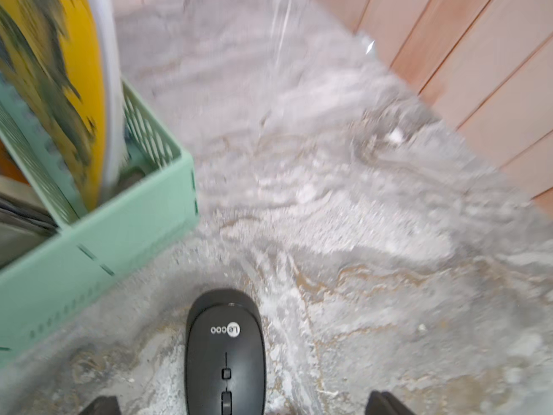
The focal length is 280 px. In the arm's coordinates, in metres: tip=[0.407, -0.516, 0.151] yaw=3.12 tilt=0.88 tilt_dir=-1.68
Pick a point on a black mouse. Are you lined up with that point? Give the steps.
Black mouse: pixel (225, 365)
Spot straight below the gripper: (228, 387)
Error right in the picture ≈ -0.002 m
Error up in the picture ≈ 0.013 m
Picture right, in the arm's axes = (cos(yaw), sin(yaw)) = (cos(3.12), sin(3.12)) = (-1.000, 0.022)
Picture up, in the arm's axes = (-sin(yaw), cos(yaw)) = (-0.022, -1.000)
Move = error right × picture right + error up × picture up = -0.002 × (-1.000, 0.022) + 0.013 × (-0.022, -1.000) = (0.002, -0.013) m
Goal = tip + move = (0.407, -0.516) + (0.002, -0.013) = (0.409, -0.529) m
Length of the move = √(0.002² + (-0.013)²) = 0.013 m
Lined up (within 0.02 m)? 0.013 < 0.02, so yes
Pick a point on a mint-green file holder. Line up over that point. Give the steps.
Mint-green file holder: pixel (30, 299)
Spot straight below the gripper: (228, 387)
Error right in the picture ≈ -0.116 m
Error up in the picture ≈ 0.046 m
Picture right, in the arm's axes = (cos(yaw), sin(yaw)) = (cos(3.12), sin(3.12)) = (-1.000, 0.022)
Picture up, in the arm's axes = (-sin(yaw), cos(yaw)) = (-0.022, -1.000)
Move = error right × picture right + error up × picture up = -0.116 × (-1.000, 0.022) + 0.046 × (-0.022, -1.000) = (0.115, -0.049) m
Goal = tip + move = (0.407, -0.516) + (0.115, -0.049) = (0.522, -0.565) m
Length of the move = √(0.115² + (-0.049)²) = 0.125 m
Lined up before the move (within 0.02 m)? 0.125 ≥ 0.02, so no
